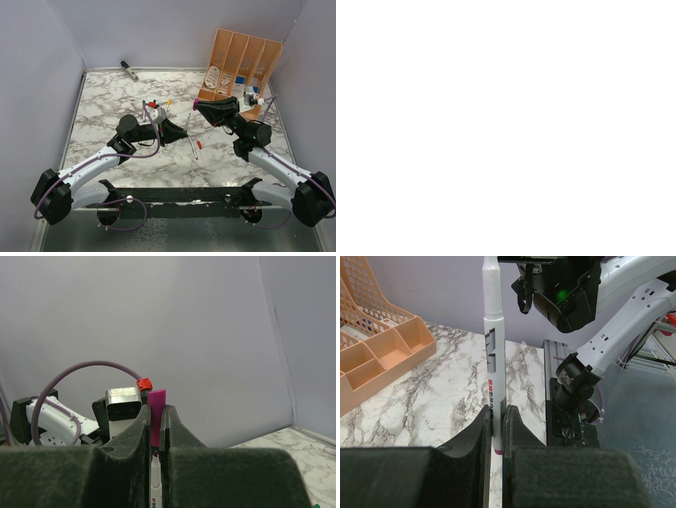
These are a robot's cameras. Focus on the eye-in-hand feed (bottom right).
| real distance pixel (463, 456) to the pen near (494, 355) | 57 mm. |
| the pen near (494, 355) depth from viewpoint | 104 mm. |
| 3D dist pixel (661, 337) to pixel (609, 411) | 948 mm. |
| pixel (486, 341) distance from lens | 102 mm. |
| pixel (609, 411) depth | 568 mm. |
